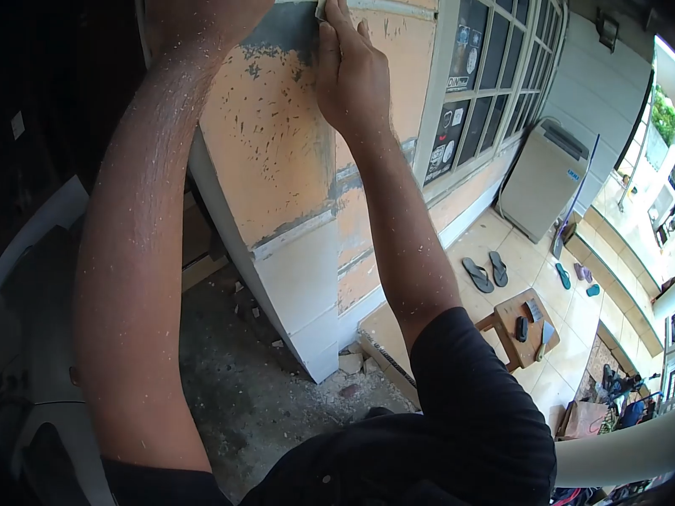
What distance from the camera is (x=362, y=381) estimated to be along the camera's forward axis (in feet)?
4.62

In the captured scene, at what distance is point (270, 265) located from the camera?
407 mm

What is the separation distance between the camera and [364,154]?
241 millimetres

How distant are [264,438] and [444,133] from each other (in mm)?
1679

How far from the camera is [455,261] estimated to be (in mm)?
1650

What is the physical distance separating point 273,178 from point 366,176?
11.5 cm

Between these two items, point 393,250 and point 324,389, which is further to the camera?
point 324,389

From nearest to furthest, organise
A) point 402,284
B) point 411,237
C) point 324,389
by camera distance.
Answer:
point 411,237
point 402,284
point 324,389

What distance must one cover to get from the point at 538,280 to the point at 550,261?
0.947 ft

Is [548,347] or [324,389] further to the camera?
[324,389]

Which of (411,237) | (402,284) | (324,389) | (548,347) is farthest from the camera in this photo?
(324,389)

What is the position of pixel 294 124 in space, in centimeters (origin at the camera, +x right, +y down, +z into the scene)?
(-4.9, -14.7, 26.6)

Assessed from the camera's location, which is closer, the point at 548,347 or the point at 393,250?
the point at 393,250

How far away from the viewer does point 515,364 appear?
77.8 centimetres

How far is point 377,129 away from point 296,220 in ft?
0.65

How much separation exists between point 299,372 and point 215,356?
551mm

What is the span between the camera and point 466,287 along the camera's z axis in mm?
1505

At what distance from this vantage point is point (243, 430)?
117.6 centimetres

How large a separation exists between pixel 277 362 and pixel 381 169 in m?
1.48

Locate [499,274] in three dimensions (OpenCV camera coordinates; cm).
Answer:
(109.8, 14.3, 151.0)

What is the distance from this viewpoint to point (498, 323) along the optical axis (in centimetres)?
88.1

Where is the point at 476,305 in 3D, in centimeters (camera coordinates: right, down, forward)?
(85.1, 32.1, 140.2)

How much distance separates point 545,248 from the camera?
1674 millimetres
